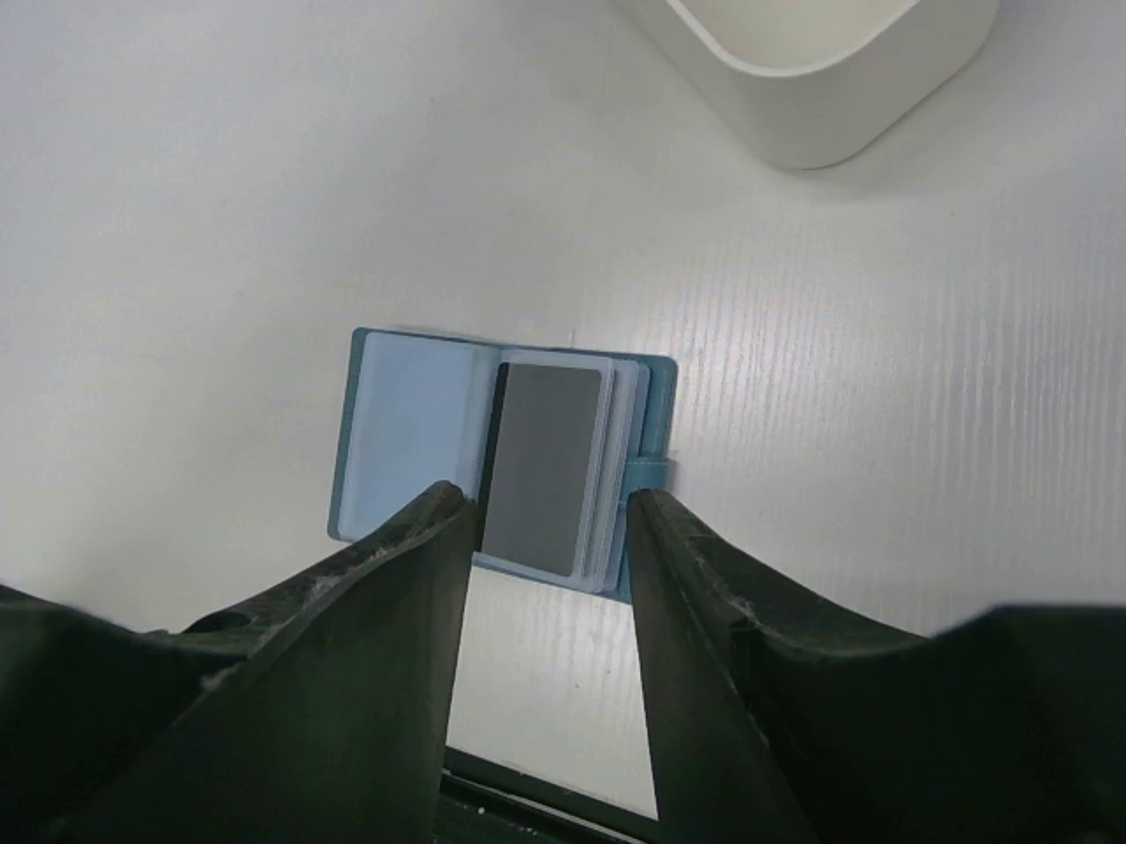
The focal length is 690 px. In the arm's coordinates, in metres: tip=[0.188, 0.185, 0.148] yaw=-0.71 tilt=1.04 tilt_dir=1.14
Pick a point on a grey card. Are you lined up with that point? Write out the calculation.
Grey card: at (548, 465)
Going straight down, the gripper lands at: (704, 498)
Error right in the image ≈ -0.062 m
Error up in the image ≈ 0.014 m
Image right, in the arm's axes = (cos(yaw), sin(yaw)) = (cos(-0.71), sin(-0.71)) = (0.758, -0.652)
Image up, in the arm's axes = (-sin(yaw), cos(yaw)) = (0.652, 0.758)
Move = error right × image right + error up × image up = -0.062 × (0.758, -0.652) + 0.014 × (0.652, 0.758) = (-0.038, 0.051) m
Goal = tip + move = (0.188, 0.185) + (-0.038, 0.051) = (0.150, 0.236) m
Distance to move = √((-0.038)² + 0.051²) = 0.064 m
Lined up (within 0.02 m)? 0.064 ≥ 0.02, so no
